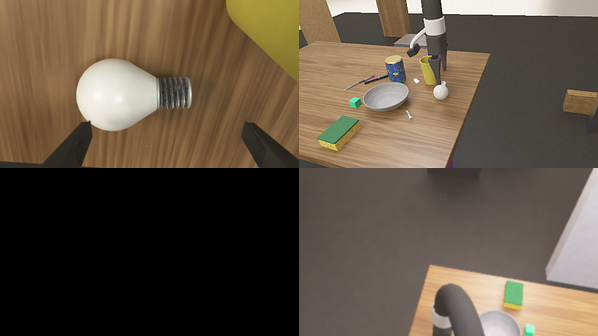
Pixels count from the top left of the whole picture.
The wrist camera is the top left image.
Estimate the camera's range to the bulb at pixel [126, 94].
14.3 centimeters.
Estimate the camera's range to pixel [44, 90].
19.6 centimeters.
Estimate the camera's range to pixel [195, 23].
17.3 centimeters.
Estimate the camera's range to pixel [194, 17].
17.1 centimeters.
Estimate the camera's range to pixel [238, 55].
18.6 centimeters.
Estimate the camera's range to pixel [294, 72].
8.4 centimeters.
